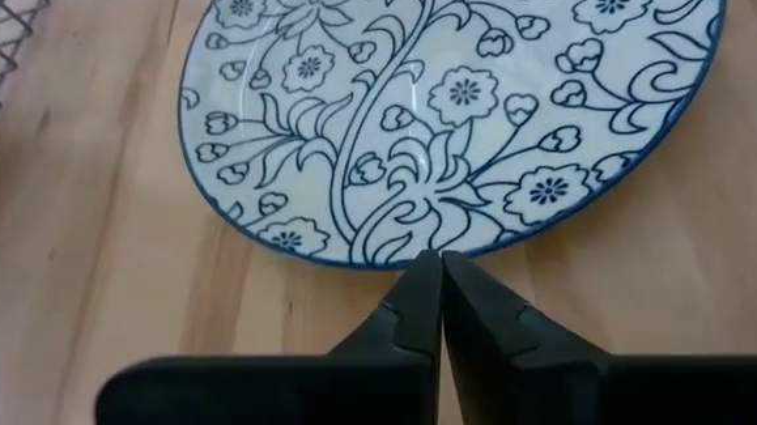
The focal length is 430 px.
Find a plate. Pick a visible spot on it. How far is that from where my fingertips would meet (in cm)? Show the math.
Where the fingertips would meet: at (441, 268), depth: about 11.0 cm
Plate: at (429, 96), depth: about 16.2 cm
Forward = object depth - fingertip depth = 16.2 - 11.0 = 5.2 cm
Right of the fingertips: about 0.0 cm
Down from the fingertips: about -5.6 cm
Distance = sqrt(forward^2 + right^2 + down^2) = sqrt(5.2^2 + 0.0^2 + (-5.6)^2) = 7.6 cm
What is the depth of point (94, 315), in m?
0.18
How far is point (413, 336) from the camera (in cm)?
6.3
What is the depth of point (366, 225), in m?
0.14
